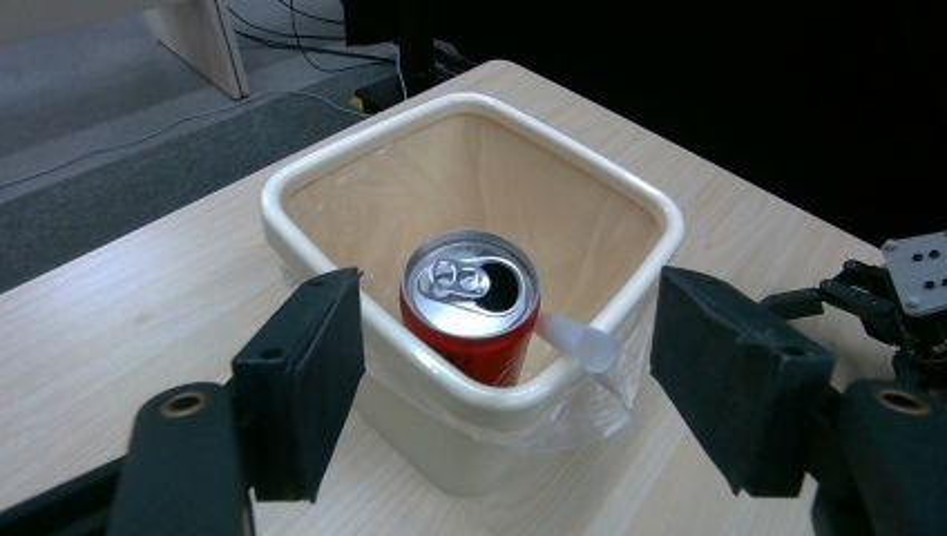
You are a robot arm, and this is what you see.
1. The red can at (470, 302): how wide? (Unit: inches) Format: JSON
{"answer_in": 2.1}
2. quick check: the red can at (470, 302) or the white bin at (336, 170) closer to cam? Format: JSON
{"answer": "red can"}
